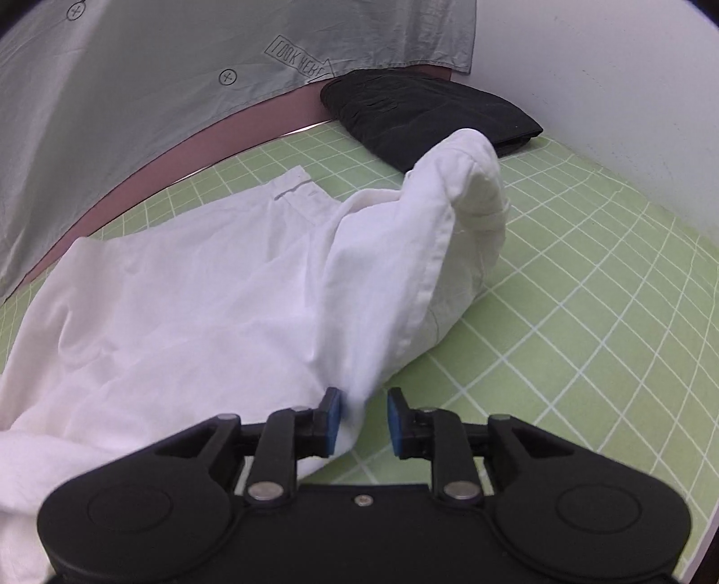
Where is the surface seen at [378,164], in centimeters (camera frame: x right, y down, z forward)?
(1.5, -18.0, 37.8)

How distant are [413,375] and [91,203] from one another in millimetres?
497

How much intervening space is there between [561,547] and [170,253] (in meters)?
0.350

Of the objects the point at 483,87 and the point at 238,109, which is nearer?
the point at 238,109

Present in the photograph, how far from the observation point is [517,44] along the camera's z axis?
0.369 m

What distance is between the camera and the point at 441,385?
198 mm

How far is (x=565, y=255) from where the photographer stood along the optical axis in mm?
265

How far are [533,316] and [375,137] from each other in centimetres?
29.5

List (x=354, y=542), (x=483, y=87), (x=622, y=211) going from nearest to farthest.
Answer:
(x=354, y=542) < (x=622, y=211) < (x=483, y=87)

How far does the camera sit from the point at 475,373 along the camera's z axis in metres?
0.201

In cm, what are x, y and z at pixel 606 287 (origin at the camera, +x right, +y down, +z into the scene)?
(21.2, -2.3, 24.0)

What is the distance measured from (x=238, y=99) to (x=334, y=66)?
175mm

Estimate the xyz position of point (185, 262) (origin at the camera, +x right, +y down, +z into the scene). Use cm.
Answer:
(-16.8, -4.7, 27.7)

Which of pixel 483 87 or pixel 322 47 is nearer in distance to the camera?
pixel 322 47

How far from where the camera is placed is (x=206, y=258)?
0.278 metres

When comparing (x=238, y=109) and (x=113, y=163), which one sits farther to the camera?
(x=238, y=109)

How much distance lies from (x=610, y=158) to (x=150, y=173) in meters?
0.683

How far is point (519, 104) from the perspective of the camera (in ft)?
1.462

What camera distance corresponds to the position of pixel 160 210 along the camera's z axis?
1.205ft

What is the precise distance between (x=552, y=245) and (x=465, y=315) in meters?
0.130

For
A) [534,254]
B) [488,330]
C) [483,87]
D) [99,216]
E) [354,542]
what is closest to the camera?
[354,542]

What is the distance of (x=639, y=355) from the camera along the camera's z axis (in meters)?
0.196
